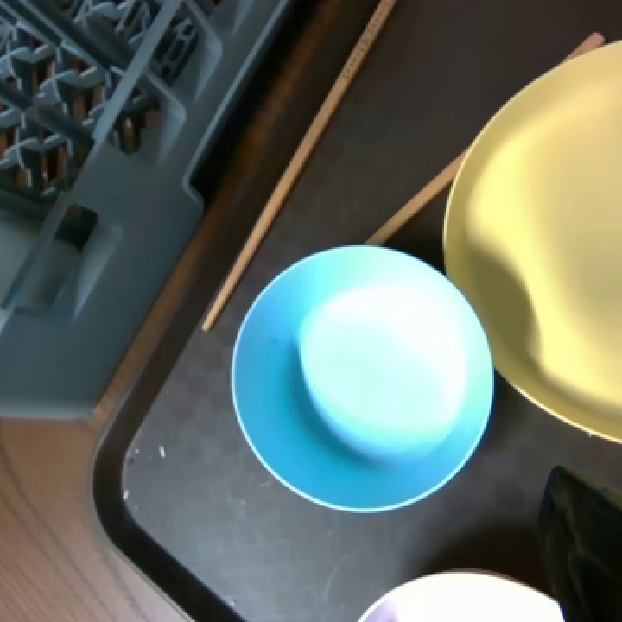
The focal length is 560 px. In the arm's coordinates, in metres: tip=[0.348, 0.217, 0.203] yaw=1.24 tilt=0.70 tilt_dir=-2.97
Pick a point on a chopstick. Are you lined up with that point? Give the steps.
Chopstick: pixel (593, 42)
Where the gripper would land if it went straight down: (409, 446)
Error right in the image ≈ 0.097 m
Error up in the image ≈ 0.197 m
Image right, in the arm's axes = (cos(yaw), sin(yaw)) = (cos(1.24), sin(1.24)) = (0.325, 0.946)
Image up, in the arm's axes = (-sin(yaw), cos(yaw)) = (-0.946, 0.325)
Move = error right × image right + error up × image up = 0.097 × (0.325, 0.946) + 0.197 × (-0.946, 0.325) = (-0.155, 0.156) m
Target = tip + move = (0.348, 0.217) + (-0.155, 0.156) = (0.193, 0.373) m
Length of the move = √((-0.155)² + 0.156²) = 0.220 m
Lined up (within 0.02 m)? 0.220 ≥ 0.02, so no
